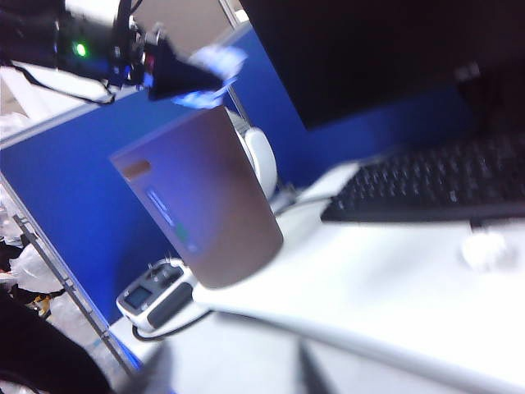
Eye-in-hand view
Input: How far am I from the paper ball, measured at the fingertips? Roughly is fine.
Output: 0.33 meters
